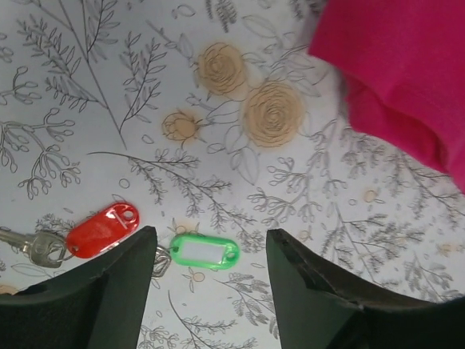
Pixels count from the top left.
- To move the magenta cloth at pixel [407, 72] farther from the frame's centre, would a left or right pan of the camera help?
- left
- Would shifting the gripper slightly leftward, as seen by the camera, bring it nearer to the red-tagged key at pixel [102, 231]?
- yes
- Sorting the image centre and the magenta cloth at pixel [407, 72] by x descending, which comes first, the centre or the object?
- the object
